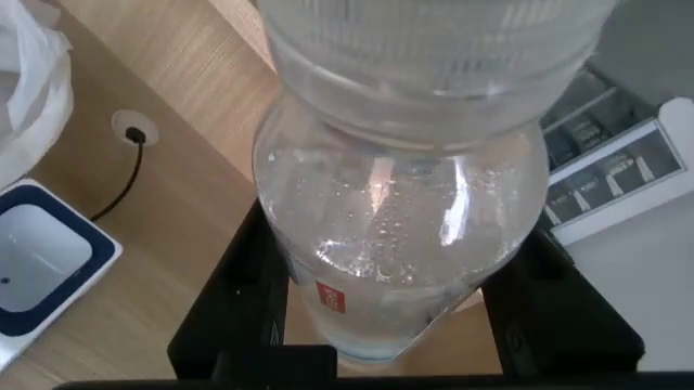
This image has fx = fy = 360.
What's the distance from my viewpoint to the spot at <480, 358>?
approximately 416 millimeters
